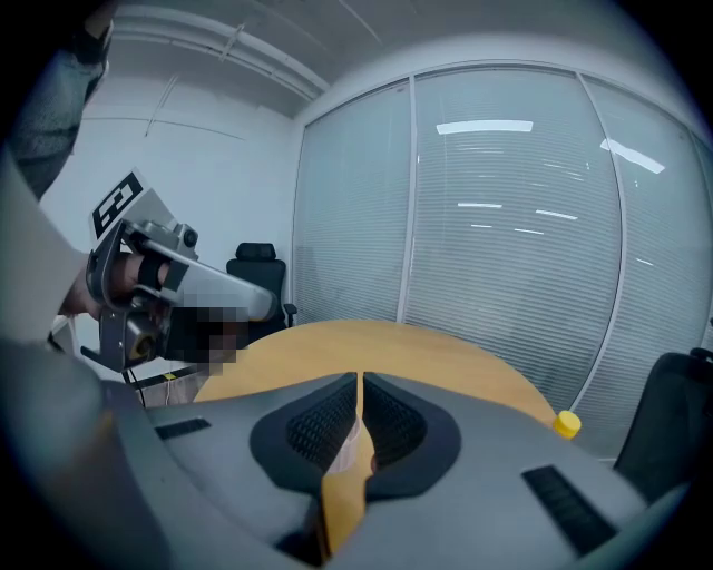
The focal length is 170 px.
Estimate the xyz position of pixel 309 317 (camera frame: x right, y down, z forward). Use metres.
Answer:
(-0.435, 0.257, 1.433)

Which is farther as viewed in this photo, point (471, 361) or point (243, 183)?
point (243, 183)

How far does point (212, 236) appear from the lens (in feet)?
3.594

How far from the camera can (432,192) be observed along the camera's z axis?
29.72 inches

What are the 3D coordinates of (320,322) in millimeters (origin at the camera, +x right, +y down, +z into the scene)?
(-190, 167, 813)

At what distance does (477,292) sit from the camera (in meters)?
0.696

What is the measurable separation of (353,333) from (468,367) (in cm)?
47.1

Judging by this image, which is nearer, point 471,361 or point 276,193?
point 471,361

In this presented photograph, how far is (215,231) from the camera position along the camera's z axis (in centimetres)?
110.6

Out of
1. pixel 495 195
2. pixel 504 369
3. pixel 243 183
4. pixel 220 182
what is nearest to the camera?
pixel 504 369

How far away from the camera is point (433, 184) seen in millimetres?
744

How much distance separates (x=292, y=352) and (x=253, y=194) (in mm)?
1484

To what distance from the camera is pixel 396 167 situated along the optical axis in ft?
2.759

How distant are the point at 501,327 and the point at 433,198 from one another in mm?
713

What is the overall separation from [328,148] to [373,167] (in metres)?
0.521

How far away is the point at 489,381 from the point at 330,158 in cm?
159.2

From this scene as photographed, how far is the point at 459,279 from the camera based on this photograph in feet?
2.434

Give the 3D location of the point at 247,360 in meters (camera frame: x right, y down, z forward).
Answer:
(-0.351, 0.227, 0.454)

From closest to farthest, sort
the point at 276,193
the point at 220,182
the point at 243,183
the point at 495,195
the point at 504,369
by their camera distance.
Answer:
the point at 504,369 → the point at 495,195 → the point at 220,182 → the point at 243,183 → the point at 276,193

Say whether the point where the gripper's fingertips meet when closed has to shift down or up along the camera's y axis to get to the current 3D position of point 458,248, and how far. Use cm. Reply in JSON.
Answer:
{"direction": "up", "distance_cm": 24.4}

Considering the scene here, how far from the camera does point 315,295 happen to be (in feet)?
4.393

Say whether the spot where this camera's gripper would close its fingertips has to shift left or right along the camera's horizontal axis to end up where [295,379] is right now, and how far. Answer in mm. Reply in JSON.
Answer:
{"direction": "left", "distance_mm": 165}

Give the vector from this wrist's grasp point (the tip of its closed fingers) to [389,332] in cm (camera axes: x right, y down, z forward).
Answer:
(14.9, 15.0, 65.4)

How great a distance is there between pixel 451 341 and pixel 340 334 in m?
0.499

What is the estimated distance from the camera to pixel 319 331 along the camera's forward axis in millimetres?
718

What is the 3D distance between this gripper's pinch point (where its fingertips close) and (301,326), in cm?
69.9
